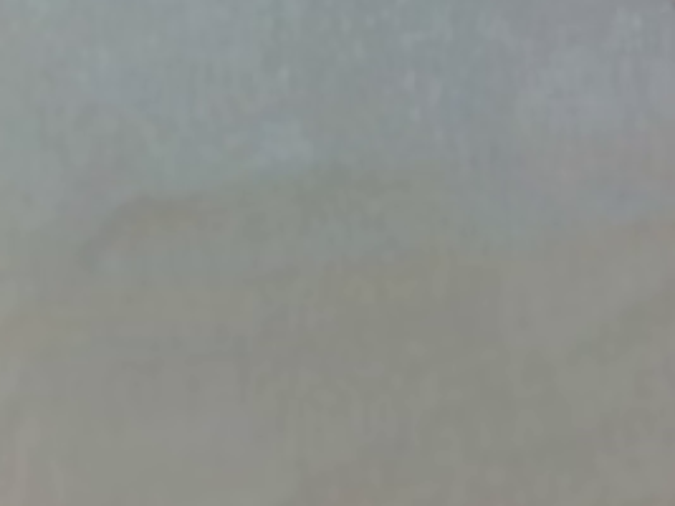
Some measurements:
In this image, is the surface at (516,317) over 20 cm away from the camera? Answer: Yes
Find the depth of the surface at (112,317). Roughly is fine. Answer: 38 cm
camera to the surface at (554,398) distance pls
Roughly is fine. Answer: 37 cm
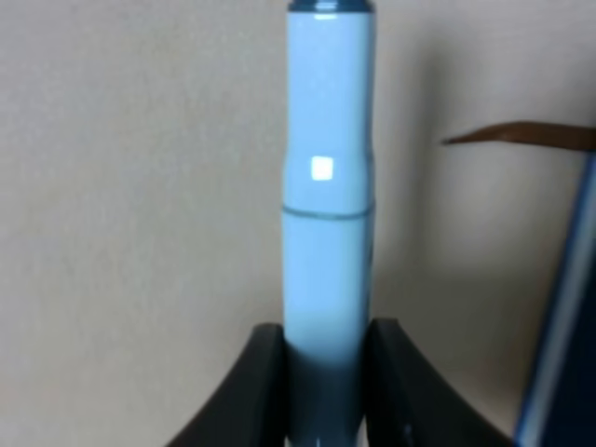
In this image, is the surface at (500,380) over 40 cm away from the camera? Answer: No
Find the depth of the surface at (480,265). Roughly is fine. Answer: 18 cm
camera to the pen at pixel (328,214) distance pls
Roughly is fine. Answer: 10 cm
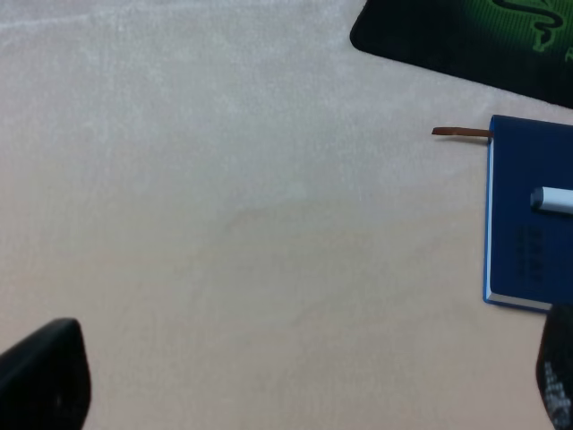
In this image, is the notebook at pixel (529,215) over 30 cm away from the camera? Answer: Yes
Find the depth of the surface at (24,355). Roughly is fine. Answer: 9 cm
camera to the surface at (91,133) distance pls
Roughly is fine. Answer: 44 cm
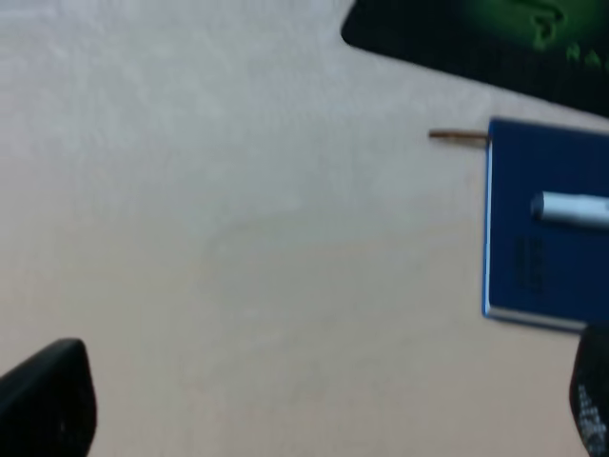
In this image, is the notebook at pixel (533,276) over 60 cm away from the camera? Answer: No
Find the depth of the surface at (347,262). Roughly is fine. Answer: 38 cm
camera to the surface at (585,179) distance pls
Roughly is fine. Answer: 40 cm
